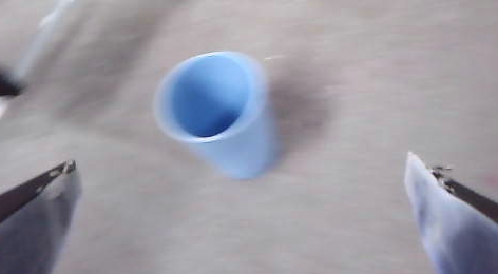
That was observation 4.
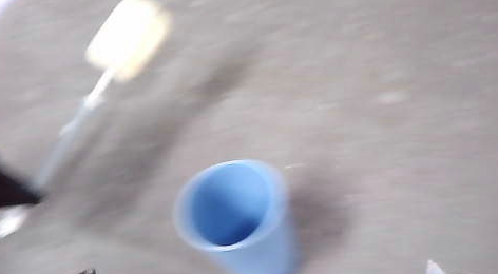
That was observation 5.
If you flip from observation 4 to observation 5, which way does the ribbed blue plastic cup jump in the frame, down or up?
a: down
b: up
a
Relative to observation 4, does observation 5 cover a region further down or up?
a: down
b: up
b
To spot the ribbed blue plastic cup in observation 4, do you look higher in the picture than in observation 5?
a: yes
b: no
a
